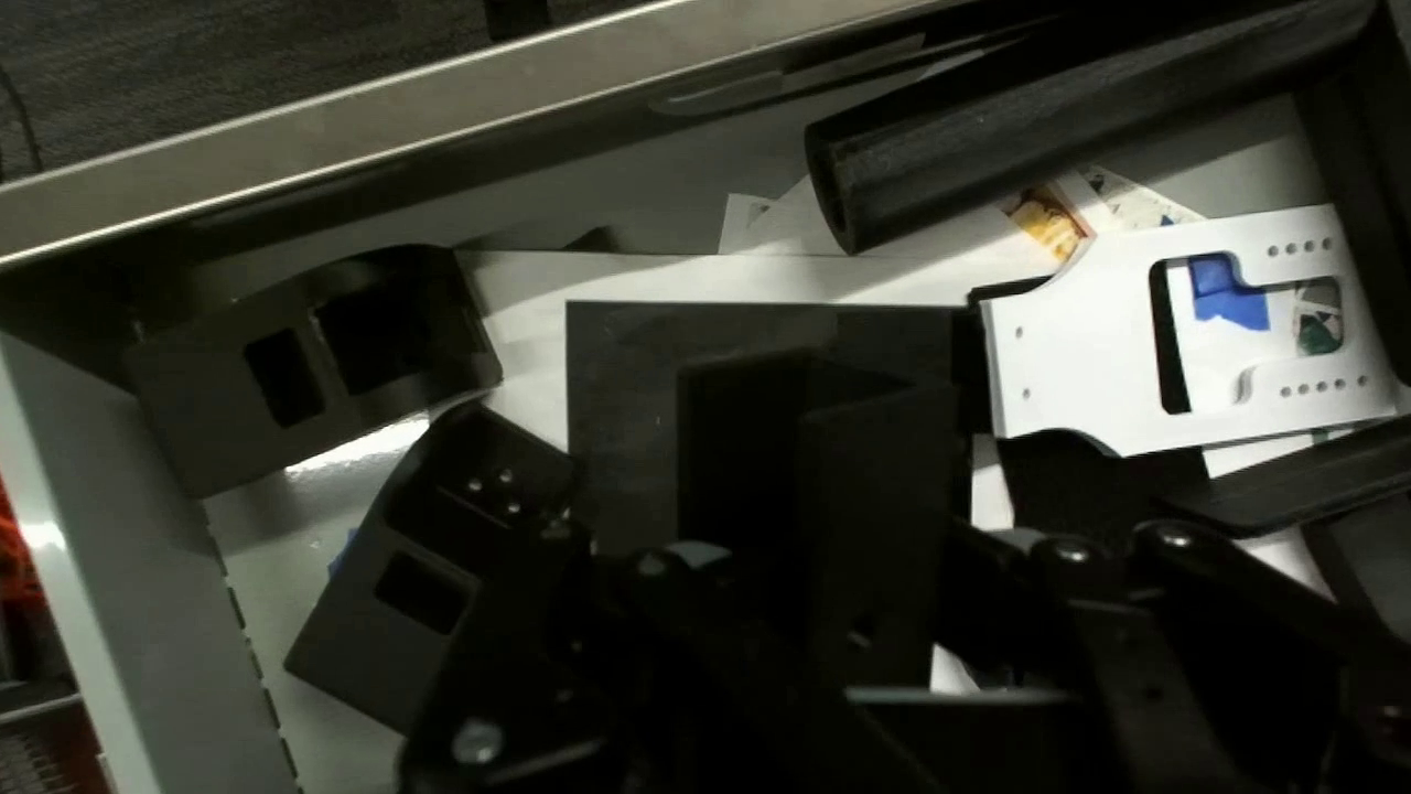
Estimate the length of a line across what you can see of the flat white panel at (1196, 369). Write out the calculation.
Actual size ~ 7.2 cm
Edges: (1178, 222), (1206, 449)
Apparent size = sqrt((1206 - 1178)**2 + (449 - 222)**2) = 229 px
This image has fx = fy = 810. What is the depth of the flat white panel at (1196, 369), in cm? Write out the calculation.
Distance = focal length * actual size / apparent size = 810 * 7.2 / 229 = 25.5 cm
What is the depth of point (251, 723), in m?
0.27
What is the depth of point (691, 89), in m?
0.19
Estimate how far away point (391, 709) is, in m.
0.23
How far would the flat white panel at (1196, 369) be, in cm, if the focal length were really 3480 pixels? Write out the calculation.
Distance = focal length * actual size / apparent size = 3480 * 7.2 / 229 = 109.4 cm
